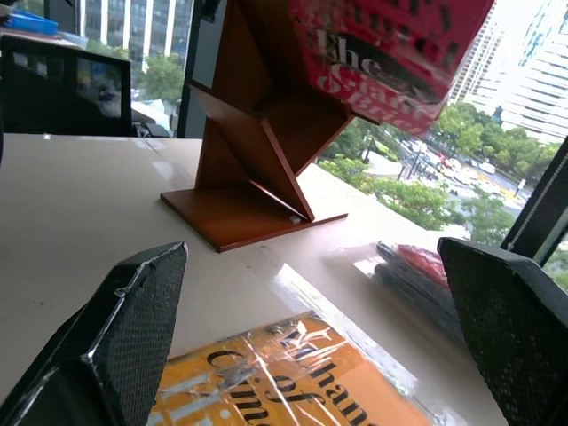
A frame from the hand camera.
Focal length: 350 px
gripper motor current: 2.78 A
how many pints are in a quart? 2 pints
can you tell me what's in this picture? a robot gripper is reaching over a pale table by a window, with an orange item in clear plastic between its fingers, a reddish-brown wooden stand behind it, a red item with black lettering up top, and trees and tall buildings outside.
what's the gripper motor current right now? 2.78 A
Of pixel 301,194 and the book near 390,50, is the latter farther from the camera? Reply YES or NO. NO
